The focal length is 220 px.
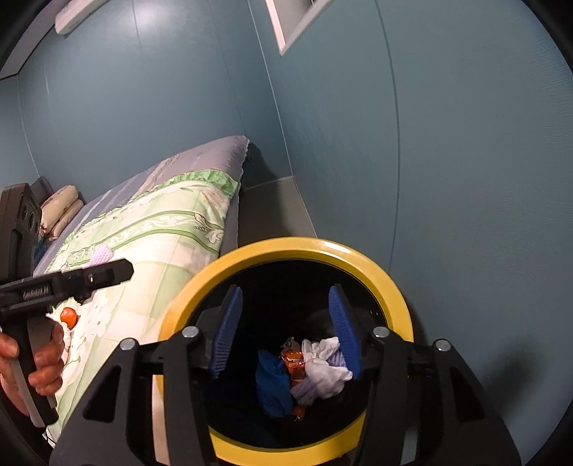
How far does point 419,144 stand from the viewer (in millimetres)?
154

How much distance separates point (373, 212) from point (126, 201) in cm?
118.5

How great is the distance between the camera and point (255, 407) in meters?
0.278

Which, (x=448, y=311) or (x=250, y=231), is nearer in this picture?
(x=448, y=311)

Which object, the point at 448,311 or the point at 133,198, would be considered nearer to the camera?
the point at 448,311

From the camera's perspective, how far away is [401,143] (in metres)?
0.183

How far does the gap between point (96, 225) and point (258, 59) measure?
4.667 ft

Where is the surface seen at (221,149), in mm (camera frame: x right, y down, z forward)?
(-362, -469, 1140)

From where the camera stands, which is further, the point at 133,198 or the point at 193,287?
the point at 133,198

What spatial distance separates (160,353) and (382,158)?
0.272 metres

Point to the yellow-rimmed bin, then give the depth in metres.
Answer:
(370, 265), 0.228 metres

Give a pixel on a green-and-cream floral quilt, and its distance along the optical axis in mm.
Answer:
[150, 230], 455 mm

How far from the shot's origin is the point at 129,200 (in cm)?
96.5

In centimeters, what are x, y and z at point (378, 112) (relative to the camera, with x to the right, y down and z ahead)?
(10.2, -13.4, 20.1)

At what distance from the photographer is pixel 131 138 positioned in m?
1.352

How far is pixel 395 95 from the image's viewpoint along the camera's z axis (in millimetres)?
158

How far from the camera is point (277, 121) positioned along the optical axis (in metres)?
1.477

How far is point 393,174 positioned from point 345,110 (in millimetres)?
145

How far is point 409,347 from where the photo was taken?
7.1 centimetres
